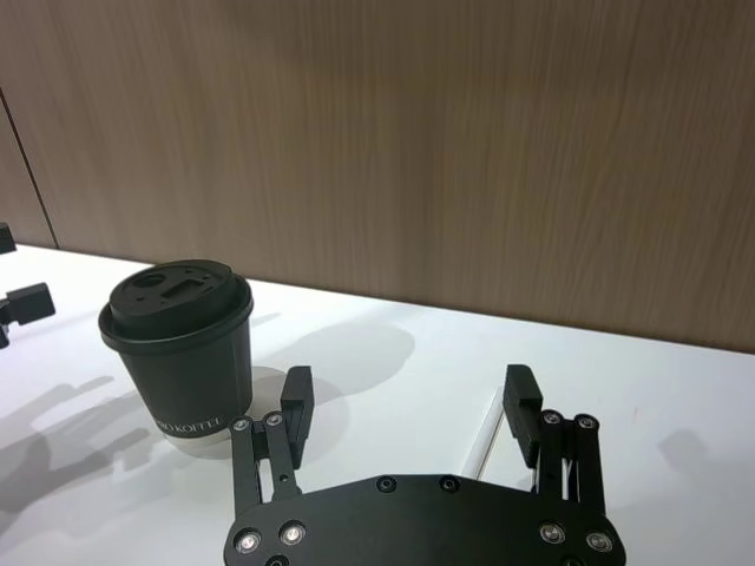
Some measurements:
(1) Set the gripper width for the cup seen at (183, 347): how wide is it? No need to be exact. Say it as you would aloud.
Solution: Eight centimetres.
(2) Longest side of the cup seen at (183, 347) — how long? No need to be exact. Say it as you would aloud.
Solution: Eleven centimetres.
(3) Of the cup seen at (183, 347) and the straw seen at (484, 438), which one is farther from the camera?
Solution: The straw.
